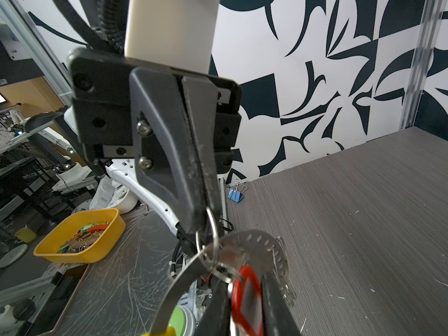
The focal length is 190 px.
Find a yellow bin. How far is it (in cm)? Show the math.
Pixel: (56, 239)
Edge pixels: (40, 242), (122, 233)
Size in pixels = sqrt((122 - 40)**2 + (242 - 233)**2) = 82 px
Actual size ~ 25.3 cm
Distance = focal length * actual size / size in pixels = 190 * 25.3 / 82 = 58.6 cm
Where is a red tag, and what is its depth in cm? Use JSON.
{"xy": [247, 315], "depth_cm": 7.0}
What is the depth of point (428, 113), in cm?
65.1
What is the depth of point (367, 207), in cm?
48.4
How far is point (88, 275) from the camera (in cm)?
54.2
